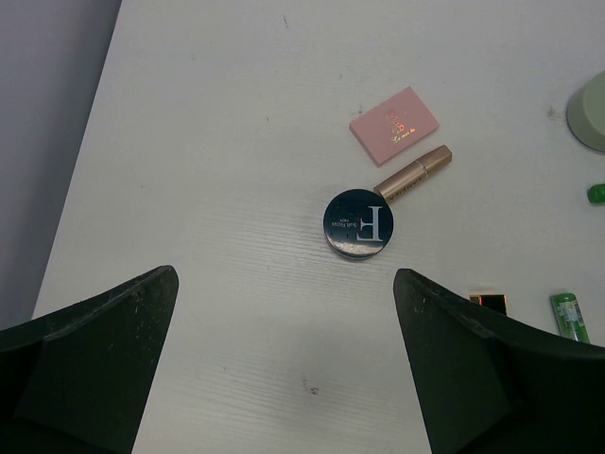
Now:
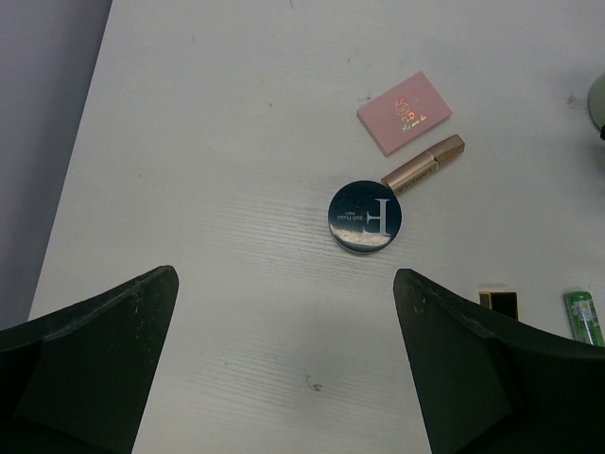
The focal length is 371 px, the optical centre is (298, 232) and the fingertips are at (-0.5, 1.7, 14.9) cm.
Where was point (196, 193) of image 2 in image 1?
[194, 203]
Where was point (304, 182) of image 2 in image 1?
[300, 191]
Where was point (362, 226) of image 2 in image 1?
[355, 232]
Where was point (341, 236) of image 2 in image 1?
[336, 243]
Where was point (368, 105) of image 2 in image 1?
[360, 118]
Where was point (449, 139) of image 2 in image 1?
[437, 150]
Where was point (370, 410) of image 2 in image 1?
[366, 413]
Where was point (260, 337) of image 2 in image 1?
[258, 342]
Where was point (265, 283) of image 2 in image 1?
[262, 289]
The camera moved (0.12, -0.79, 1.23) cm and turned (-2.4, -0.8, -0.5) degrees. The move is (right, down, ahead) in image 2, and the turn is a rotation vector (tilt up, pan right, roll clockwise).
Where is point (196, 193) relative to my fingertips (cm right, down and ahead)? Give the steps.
Same point in image 1: (194, 203)
Lens distortion: small
With the camera's turn undone = (194, 203) rotated by (2.4, 0.8, 0.5) degrees = (199, 187)
Disparity in y = 187 − 193 = -6 px, too small to triangulate
Depth by eye ≈ 35.8 cm
Right of the camera = (x − centre x) × depth ÷ focal length = (196 − 298) × 35.8 ÷ 371 = -9.8 cm
Down from the camera = (y − centre y) × depth ÷ focal length = (193 − 232) × 35.8 ÷ 371 = -3.8 cm
From the fingertips = (right, down, depth) − fingertips = (-9.8, -3.8, 35.8) − (-0.5, 1.7, 14.9) = (-9.3, -5.5, 20.9) cm
Between the fingers? no
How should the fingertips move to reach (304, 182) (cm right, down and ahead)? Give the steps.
Same point in image 1: (300, 191)
Lens distortion: small
With the camera's turn undone = (300, 191) rotated by (2.4, 0.8, 0.5) degrees = (306, 175)
Disparity in y = 175 − 182 = -7 px, too small to triangulate
Depth by eye ≈ 35.1 cm
Right of the camera = (x − centre x) × depth ÷ focal length = (304 − 298) × 35.1 ÷ 371 = 0.6 cm
Down from the camera = (y − centre y) × depth ÷ focal length = (182 − 232) × 35.1 ÷ 371 = -4.7 cm
From the fingertips = (right, down, depth) − fingertips = (0.6, -4.7, 35.1) − (-0.5, 1.7, 14.9) = (1.1, -6.4, 20.2) cm
Between the fingers? no
